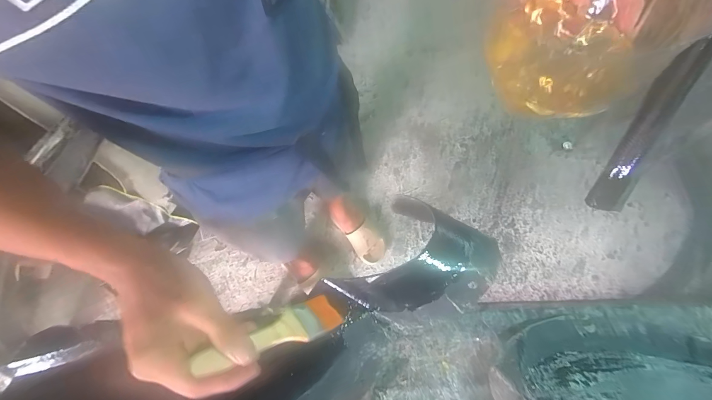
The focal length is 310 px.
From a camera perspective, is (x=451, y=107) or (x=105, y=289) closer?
(x=105, y=289)

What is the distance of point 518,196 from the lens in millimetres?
1289

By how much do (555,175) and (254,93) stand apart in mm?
1405

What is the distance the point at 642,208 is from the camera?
1256 millimetres

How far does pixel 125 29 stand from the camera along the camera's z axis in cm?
18.4

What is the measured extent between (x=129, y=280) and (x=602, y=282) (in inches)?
57.63

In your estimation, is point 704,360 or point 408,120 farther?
point 408,120

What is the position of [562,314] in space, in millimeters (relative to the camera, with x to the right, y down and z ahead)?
(284, 158, 422)

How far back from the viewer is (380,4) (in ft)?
5.457

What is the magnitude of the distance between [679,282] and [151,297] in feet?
5.518

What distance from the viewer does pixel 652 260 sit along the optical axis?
1.208 m

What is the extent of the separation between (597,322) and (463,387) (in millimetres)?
208

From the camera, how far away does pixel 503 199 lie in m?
1.280

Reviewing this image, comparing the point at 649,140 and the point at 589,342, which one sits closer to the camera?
the point at 589,342

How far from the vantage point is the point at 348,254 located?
1.214 m

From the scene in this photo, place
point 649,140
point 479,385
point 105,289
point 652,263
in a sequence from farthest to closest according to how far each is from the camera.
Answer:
point 652,263 > point 105,289 > point 649,140 > point 479,385

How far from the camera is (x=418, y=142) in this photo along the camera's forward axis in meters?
1.398

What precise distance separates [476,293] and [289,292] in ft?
2.956

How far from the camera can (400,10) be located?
5.432 feet

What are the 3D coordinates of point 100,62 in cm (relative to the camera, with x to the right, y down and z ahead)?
(-16.1, -8.6, 19.3)

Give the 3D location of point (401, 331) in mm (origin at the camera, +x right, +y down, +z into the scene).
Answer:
(59, 170, 396)

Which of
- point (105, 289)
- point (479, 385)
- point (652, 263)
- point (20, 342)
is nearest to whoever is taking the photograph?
point (479, 385)

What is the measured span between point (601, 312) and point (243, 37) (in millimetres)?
557
